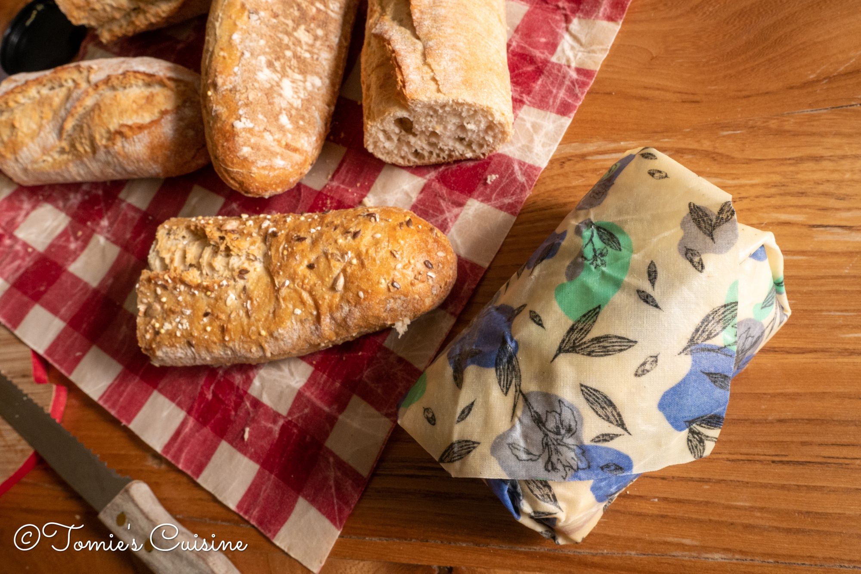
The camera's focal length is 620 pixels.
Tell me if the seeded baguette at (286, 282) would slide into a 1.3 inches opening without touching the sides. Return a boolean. false
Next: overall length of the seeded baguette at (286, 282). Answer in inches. 7.2 inches.
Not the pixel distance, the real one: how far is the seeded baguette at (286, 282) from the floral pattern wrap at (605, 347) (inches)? It comes to 7.0 inches.
